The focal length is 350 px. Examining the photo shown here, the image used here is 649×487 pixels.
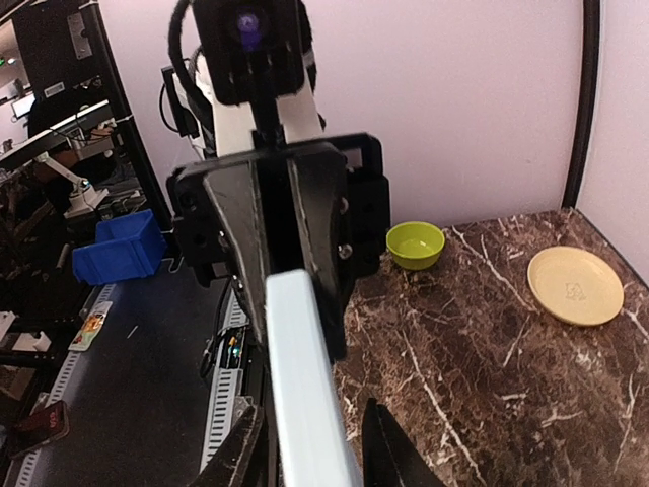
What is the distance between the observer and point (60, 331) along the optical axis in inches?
25.46

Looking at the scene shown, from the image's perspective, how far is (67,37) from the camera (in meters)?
0.55

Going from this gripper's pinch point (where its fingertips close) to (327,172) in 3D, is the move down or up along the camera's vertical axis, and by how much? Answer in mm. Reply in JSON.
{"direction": "up", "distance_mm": 78}

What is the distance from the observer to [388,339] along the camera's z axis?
53.2 centimetres

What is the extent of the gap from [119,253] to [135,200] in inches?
17.78

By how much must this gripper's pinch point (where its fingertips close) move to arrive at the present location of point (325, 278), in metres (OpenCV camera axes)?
(0.002, -0.042, 0.005)

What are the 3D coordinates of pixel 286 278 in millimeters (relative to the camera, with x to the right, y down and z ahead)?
(-7, 8, 86)

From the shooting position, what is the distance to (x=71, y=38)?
0.56m

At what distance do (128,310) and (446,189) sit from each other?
2.488 feet

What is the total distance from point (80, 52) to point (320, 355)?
891 millimetres

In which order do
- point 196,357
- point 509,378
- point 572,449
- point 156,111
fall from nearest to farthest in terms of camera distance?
point 572,449 → point 509,378 → point 196,357 → point 156,111

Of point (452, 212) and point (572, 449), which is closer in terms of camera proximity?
point (572, 449)

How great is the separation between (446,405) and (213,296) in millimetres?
477

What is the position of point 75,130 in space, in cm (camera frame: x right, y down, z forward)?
(-59.9, -28.5, 69.7)

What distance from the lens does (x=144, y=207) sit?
104.5 cm

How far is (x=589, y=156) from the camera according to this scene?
0.64 metres

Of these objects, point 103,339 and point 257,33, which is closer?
point 257,33

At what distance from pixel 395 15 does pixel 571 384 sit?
67.6 centimetres

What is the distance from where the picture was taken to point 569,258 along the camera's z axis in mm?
563

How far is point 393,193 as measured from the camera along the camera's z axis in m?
0.74

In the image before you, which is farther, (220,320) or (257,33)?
(220,320)

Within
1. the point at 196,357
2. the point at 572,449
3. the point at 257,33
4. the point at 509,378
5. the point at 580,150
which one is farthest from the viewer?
the point at 580,150

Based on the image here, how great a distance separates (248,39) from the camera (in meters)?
0.11

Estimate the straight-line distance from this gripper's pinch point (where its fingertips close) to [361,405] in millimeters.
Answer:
400

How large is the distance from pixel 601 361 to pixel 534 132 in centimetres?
51.5

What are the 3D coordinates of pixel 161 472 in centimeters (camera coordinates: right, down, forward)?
(-21.8, 32.4, 38.9)

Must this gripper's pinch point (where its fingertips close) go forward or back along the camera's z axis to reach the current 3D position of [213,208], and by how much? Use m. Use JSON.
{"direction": "forward", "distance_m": 0.026}
